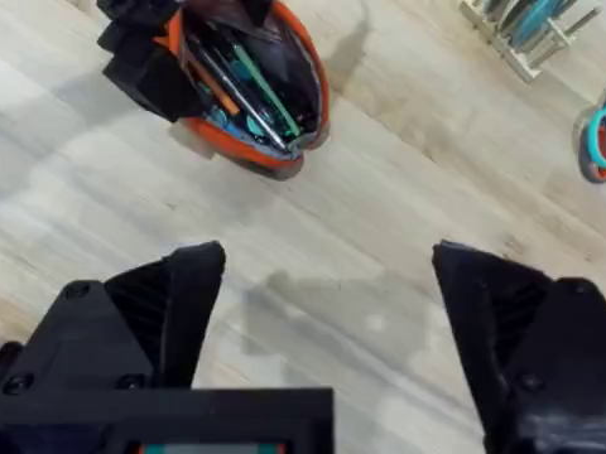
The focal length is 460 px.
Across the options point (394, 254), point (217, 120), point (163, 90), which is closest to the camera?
point (163, 90)

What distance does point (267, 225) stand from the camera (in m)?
0.512

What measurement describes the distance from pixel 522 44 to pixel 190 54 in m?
0.373

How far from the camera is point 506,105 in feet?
1.793

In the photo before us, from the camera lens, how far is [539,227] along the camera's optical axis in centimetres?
53.8

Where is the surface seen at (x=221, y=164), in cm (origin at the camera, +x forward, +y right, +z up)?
(51.3, -8.9, 6.9)

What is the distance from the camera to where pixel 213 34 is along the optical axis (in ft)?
1.558

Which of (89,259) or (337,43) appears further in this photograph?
(337,43)

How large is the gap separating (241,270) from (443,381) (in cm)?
25.9

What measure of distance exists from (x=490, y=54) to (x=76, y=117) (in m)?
0.481

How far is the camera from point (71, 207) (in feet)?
1.629

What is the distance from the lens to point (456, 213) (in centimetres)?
53.1

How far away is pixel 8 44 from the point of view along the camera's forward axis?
1.651 feet

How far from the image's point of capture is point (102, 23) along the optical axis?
0.512m

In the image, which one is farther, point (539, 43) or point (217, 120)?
point (539, 43)

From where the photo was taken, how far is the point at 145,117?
20.06 inches

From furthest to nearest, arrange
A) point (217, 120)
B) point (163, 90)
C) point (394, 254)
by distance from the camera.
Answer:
point (394, 254) → point (217, 120) → point (163, 90)

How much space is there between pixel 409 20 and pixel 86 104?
1.245ft

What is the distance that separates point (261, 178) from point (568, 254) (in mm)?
375

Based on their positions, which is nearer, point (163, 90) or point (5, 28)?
point (163, 90)

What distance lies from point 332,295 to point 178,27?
12.34 inches

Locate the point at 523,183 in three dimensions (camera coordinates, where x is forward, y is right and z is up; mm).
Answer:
(541, 264, 52)

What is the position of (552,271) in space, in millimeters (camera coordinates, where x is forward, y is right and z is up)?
(537, 297, -54)
